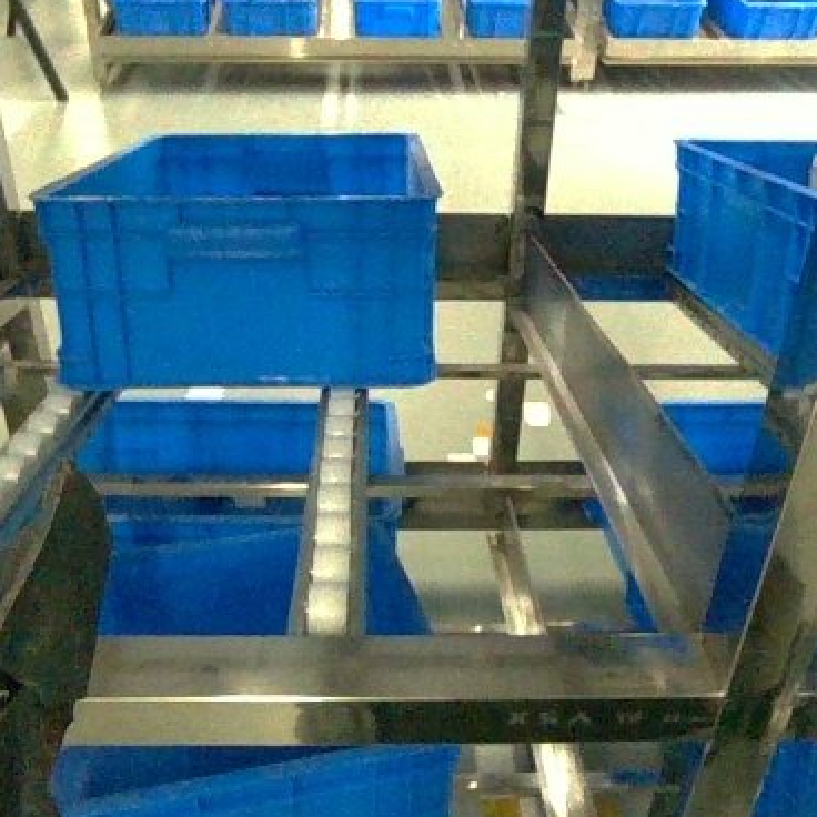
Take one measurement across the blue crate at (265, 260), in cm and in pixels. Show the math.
Actual size ≈ 30.1 cm
Endpoints: (52, 264), (434, 258)
Apparent size = √((434 - 52)² + (264 - 258)²) = 382 px
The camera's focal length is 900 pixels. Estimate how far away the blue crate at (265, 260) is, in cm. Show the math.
Depth = focal length × actual size / apparent size = 900 × 30.1 / 382 = 70.9 cm
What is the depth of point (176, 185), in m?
1.08
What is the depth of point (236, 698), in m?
0.44
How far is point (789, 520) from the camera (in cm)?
37.3
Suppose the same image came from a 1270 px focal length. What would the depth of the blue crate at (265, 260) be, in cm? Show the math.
Depth = focal length × actual size / apparent size = 1270 × 30.1 / 382 = 100.1 cm
